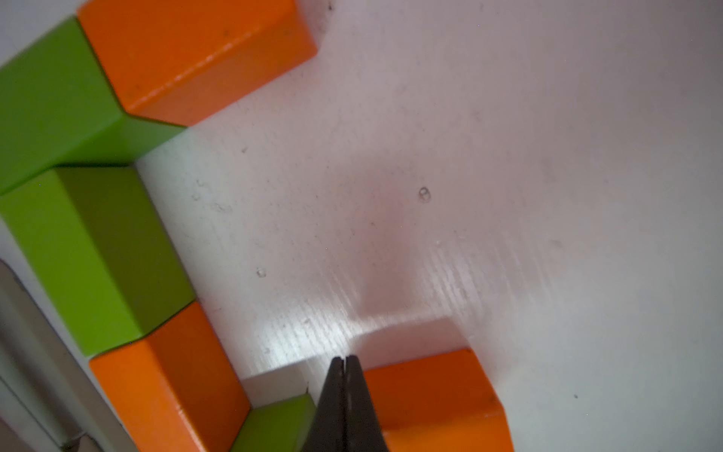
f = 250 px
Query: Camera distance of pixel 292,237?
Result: roughly 10.9 cm
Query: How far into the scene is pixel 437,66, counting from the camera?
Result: roughly 9.1 cm
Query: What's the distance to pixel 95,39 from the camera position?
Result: roughly 7.5 cm
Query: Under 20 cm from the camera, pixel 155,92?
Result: yes
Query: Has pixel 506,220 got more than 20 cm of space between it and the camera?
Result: no
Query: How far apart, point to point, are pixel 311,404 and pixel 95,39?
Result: roughly 15.1 cm
